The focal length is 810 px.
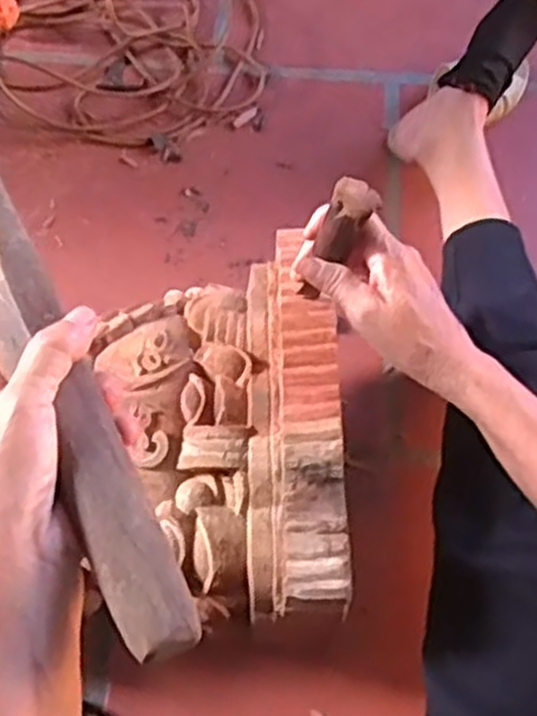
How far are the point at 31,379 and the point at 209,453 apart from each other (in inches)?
9.06

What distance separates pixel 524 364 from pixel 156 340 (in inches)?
11.85

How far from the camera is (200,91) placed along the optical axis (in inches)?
39.65

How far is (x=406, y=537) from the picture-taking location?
737 millimetres

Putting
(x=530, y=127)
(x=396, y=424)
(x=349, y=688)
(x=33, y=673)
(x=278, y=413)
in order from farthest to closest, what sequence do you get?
(x=530, y=127), (x=396, y=424), (x=349, y=688), (x=278, y=413), (x=33, y=673)

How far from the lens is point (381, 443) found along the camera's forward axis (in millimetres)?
817

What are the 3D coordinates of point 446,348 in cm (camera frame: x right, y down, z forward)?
(11.1, -0.6, 51.2)

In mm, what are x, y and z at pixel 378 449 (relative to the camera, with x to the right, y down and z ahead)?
(108, 89, 812)

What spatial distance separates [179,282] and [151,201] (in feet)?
0.364

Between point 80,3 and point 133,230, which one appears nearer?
point 133,230

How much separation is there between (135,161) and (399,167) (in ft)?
1.040

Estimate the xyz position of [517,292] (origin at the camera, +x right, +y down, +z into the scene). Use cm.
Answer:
(22.1, -5.9, 73.2)

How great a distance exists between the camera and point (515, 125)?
101.8 cm

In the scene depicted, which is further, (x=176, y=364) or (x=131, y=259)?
(x=131, y=259)

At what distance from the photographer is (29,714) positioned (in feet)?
1.081

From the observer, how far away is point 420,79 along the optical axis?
3.366ft

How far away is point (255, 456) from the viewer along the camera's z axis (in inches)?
22.61

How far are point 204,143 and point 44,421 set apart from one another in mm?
677

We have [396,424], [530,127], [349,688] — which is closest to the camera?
[349,688]

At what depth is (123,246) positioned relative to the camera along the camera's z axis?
0.907 m

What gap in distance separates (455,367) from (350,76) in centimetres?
66.1

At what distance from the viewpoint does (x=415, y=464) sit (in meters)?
0.787
